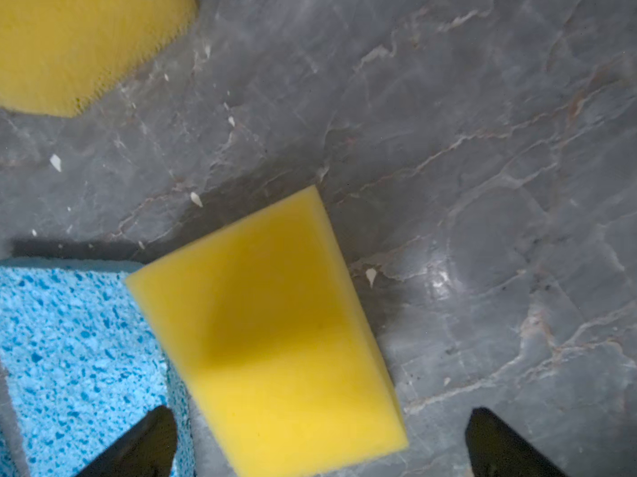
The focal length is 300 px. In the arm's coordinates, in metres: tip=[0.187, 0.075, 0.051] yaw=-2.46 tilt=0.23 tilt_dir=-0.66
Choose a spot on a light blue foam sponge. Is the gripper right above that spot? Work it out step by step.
Light blue foam sponge: at (69, 343)
Spot straight below the gripper: (330, 387)
Error right in the picture ≈ -0.113 m
Error up in the picture ≈ 0.002 m
Picture right, in the arm's axes = (cos(yaw), sin(yaw)) = (cos(-2.46), sin(-2.46)) = (-0.777, -0.630)
Picture up, in the arm's axes = (-sin(yaw), cos(yaw)) = (0.630, -0.777)
Move = error right × picture right + error up × picture up = -0.113 × (-0.777, -0.630) + 0.002 × (0.630, -0.777) = (0.089, 0.070) m
Target = tip + move = (0.187, 0.075) + (0.089, 0.070) = (0.276, 0.145) m
Length of the move = √(0.089² + 0.070²) = 0.113 m
Lined up (within 0.02 m)? 0.113 ≥ 0.02, so no
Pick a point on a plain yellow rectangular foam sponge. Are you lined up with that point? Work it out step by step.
Plain yellow rectangular foam sponge: at (270, 338)
Spot straight below the gripper: (330, 387)
Error right in the picture ≈ -0.020 m
Error up in the picture ≈ 0.018 m
Picture right, in the arm's axes = (cos(yaw), sin(yaw)) = (cos(-2.46), sin(-2.46)) = (-0.777, -0.630)
Picture up, in the arm's axes = (-sin(yaw), cos(yaw)) = (0.630, -0.777)
Move = error right × picture right + error up × picture up = -0.020 × (-0.777, -0.630) + 0.018 × (0.630, -0.777) = (0.027, -0.001) m
Target = tip + move = (0.187, 0.075) + (0.027, -0.001) = (0.214, 0.074) m
Length of the move = √(0.027² + (-0.001)²) = 0.027 m
Lined up (within 0.02 m)? 0.027 ≥ 0.02, so no
